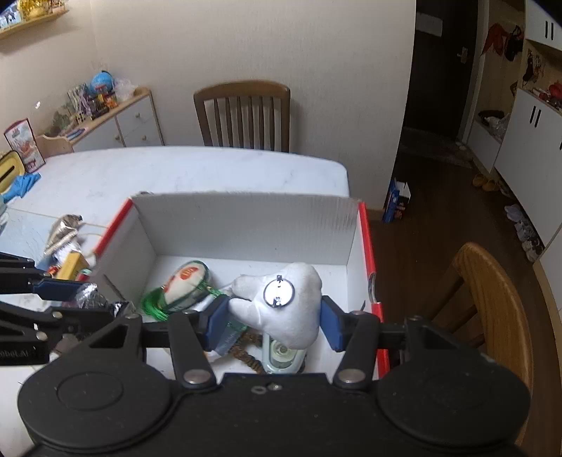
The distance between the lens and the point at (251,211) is 11.6 in.
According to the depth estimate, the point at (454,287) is 15.1 in from the camera.
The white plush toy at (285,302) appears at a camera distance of 5.1 in.
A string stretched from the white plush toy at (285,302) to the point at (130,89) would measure 58.0 in.
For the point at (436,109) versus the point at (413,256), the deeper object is the point at (436,109).
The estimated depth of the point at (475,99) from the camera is 70.0 in.
